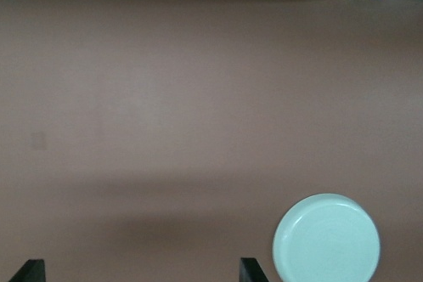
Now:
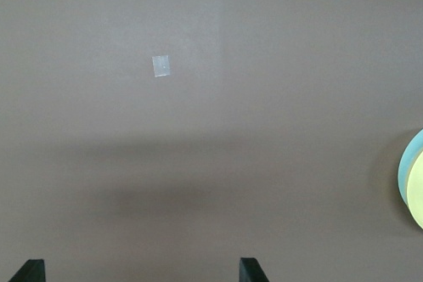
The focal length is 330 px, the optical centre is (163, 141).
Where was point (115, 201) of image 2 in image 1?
out of view
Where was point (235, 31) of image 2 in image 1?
[105, 113]
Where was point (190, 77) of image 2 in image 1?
[62, 155]
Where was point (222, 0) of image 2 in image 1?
[93, 85]
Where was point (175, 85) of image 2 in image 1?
[47, 162]
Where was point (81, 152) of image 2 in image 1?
out of view
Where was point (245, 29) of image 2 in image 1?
[115, 111]
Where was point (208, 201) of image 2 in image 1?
[80, 277]
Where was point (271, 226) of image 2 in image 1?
out of view
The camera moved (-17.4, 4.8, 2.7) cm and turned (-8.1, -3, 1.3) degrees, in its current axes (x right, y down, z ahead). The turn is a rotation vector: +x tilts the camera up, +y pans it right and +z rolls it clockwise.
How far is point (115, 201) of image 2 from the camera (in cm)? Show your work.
In image 1: out of view, so can't triangulate
Depth ≈ 53.2 cm
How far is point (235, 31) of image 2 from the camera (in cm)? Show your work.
In image 1: (105, 113)
Lens distortion: small
Without the rotation = (105, 113) rotated by (8.1, 3, -1.3) degrees = (120, 67)
Shift in x = 120 - 235 = -115 px
Pixels from centre = 120 - 163 = -43 px
Depth = (focal length × move right - pixels from centre × move ahead) / shift = (330 × (-17.4) - (-43) × 2.7) / (-115) = (-5742 - (-116.1)) / (-115) = -5625.9 / (-115) = 48.9 cm
